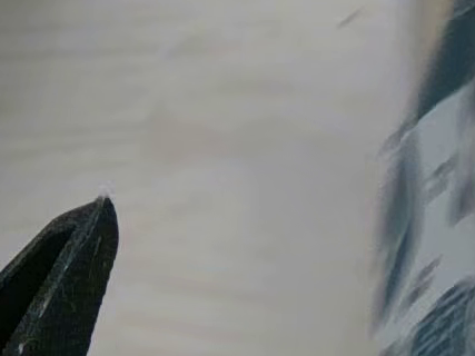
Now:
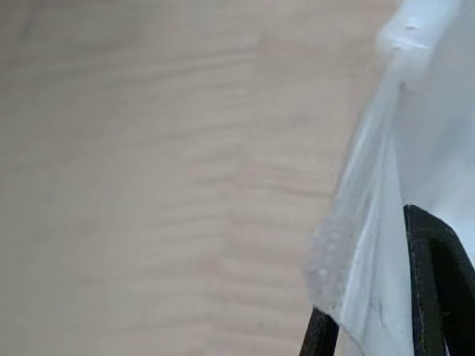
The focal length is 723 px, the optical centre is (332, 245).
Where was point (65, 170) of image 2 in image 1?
out of view
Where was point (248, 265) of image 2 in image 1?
out of view
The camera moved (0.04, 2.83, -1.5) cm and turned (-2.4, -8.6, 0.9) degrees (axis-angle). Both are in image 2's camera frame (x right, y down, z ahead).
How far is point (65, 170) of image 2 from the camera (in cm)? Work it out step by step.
In image 1: out of view, so can't triangulate
Depth ≈ 32.7 cm
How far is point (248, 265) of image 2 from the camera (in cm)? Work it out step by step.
In image 1: out of view, so can't triangulate
Depth ≈ 28.6 cm
